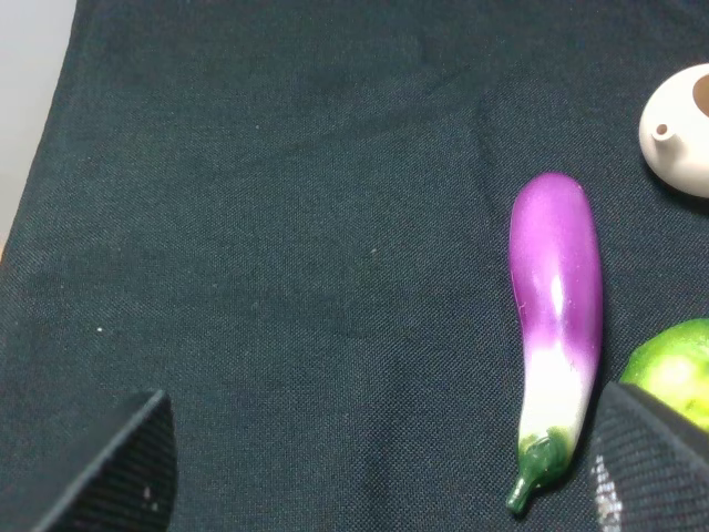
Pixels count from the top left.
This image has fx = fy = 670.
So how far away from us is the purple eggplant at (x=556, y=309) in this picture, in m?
Roughly 0.357 m.
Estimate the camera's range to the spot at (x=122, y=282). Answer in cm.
41.4 cm.
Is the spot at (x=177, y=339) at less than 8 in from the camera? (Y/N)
N
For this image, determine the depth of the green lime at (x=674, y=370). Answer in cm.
The green lime at (x=674, y=370) sits about 32.2 cm away.
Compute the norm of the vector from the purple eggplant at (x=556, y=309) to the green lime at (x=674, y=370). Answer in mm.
It comes to 62 mm.
